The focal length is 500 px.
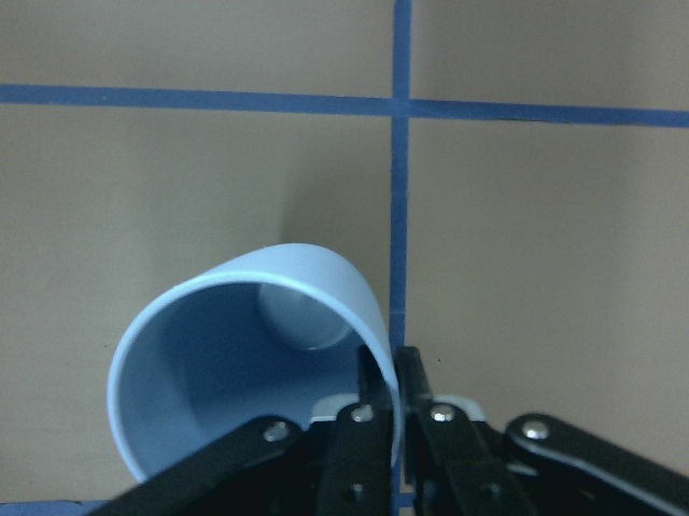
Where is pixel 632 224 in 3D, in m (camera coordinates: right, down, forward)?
(0.165, -0.019, 0.297)

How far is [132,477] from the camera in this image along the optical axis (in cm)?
29.8

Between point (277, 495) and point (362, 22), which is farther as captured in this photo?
point (362, 22)

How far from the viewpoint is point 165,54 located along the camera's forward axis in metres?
0.26

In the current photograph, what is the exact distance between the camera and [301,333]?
9.93 inches

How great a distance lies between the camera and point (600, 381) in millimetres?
311

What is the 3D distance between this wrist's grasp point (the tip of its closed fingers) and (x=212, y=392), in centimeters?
6.8

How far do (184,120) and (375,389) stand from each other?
198 mm

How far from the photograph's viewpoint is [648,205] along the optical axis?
0.30 meters

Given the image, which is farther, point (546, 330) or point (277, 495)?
point (546, 330)

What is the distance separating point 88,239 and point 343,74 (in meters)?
0.17

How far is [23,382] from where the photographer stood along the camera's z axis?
0.28 metres

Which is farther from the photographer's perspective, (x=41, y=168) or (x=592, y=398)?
(x=592, y=398)

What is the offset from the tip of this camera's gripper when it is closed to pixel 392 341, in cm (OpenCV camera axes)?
(1.1, 1.1, 13.7)

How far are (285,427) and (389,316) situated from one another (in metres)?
0.19

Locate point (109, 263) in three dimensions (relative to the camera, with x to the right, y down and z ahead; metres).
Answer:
(-0.134, 0.004, 0.277)

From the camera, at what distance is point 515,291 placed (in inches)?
11.72

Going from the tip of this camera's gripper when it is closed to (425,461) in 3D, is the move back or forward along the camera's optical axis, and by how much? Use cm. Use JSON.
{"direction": "back", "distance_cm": 5.2}

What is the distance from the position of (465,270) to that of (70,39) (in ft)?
0.80

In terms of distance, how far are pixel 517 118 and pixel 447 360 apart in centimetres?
14.5

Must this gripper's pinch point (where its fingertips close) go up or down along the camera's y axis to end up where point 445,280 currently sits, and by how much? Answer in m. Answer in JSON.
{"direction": "up", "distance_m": 0.025}

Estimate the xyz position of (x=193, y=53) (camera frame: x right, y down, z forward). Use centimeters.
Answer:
(-8.4, -10.7, 26.3)

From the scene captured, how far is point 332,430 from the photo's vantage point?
4.27 inches

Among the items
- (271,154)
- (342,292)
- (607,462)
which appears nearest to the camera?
(607,462)

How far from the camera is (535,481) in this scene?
8.3 cm

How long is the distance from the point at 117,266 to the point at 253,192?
8.5 centimetres

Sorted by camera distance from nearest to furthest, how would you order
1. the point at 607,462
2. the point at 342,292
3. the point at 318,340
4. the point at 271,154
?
the point at 607,462 → the point at 342,292 → the point at 318,340 → the point at 271,154
